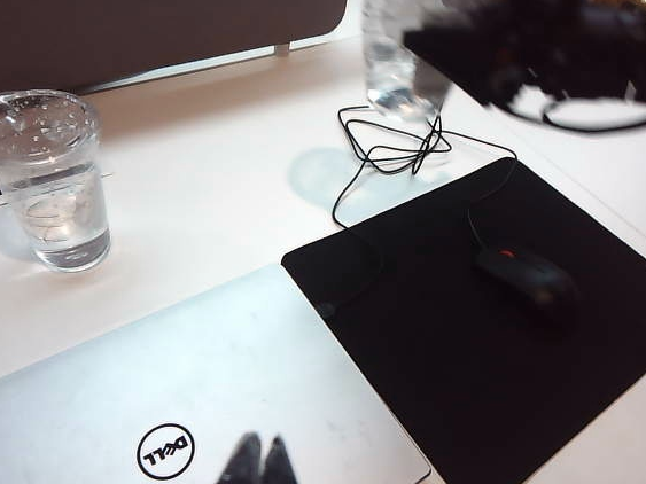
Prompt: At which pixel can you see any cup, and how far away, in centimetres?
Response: 392,39, 39.1cm

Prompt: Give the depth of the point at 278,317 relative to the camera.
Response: approx. 46.5cm

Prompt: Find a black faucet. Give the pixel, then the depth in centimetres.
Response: There isn't a black faucet in this view.

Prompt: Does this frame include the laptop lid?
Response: yes

